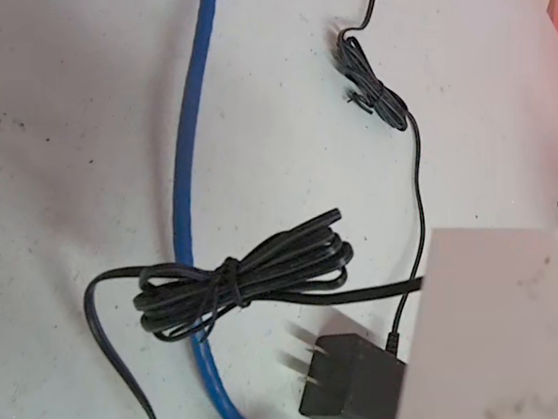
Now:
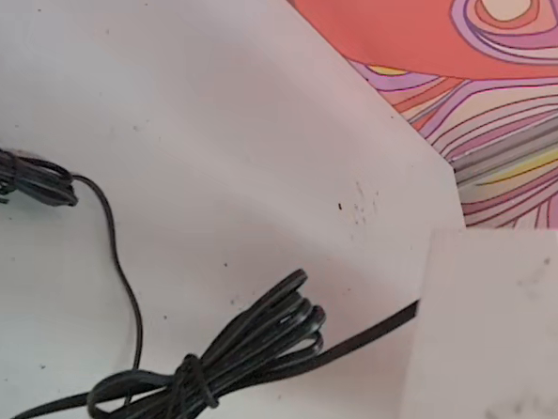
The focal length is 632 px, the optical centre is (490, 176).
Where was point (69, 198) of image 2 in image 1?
[402, 124]
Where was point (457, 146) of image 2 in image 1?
out of view
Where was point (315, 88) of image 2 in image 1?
out of view
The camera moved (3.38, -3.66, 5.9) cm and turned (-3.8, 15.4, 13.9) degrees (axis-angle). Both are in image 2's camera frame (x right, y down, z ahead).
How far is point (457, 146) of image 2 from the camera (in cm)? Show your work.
In image 1: out of view, so can't triangulate
Depth: about 95.3 cm
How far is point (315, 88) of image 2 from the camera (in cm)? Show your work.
In image 1: out of view, so can't triangulate
Depth: about 58.6 cm
